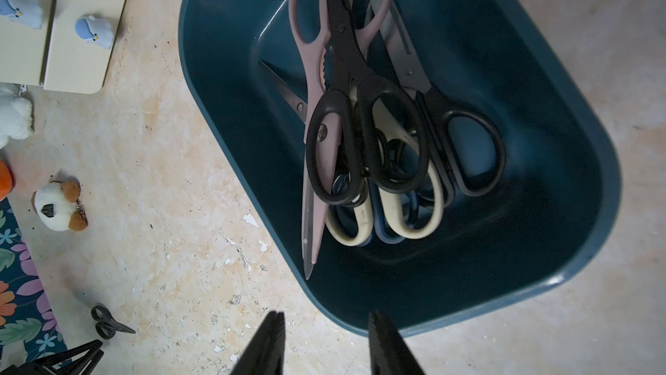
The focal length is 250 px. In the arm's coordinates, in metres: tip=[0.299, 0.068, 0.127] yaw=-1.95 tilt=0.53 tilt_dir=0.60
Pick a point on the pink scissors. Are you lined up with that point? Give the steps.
Pink scissors: at (312, 51)
Going straight down, the gripper lands at: (380, 238)
Offset right in the picture ≈ -0.050 m
Offset up in the picture ≈ 0.121 m
Picture right, in the arm's axes = (cos(yaw), sin(yaw)) = (cos(-1.95), sin(-1.95)) = (-0.370, -0.929)
Picture up, in the arm's axes = (-sin(yaw), cos(yaw)) = (0.929, -0.370)
Move = offset right * picture right + offset up * picture up = -0.050 * (-0.370, -0.929) + 0.121 * (0.929, -0.370) = (0.131, 0.002) m
New position = tip + move = (0.299, 0.068) + (0.131, 0.002) = (0.430, 0.070) m
Length of the move = sqrt(0.131^2 + 0.002^2) = 0.131 m
Lined up (within 0.02 m)? 0.131 >= 0.02, so no
